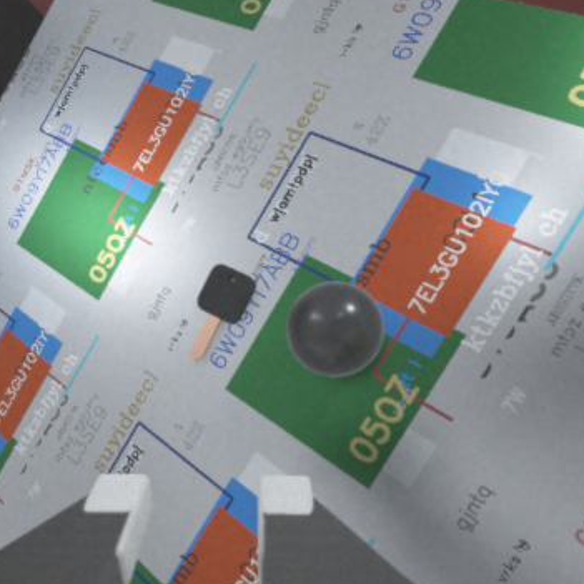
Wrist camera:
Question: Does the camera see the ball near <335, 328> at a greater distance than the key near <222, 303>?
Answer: No.

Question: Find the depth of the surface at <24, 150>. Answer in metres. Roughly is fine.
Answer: 0.27

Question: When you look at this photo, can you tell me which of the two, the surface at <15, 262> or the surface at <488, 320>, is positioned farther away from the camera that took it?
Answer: surface at <15, 262>

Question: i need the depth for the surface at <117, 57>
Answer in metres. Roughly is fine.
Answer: 0.27

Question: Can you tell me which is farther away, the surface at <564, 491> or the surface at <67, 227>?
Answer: surface at <67, 227>

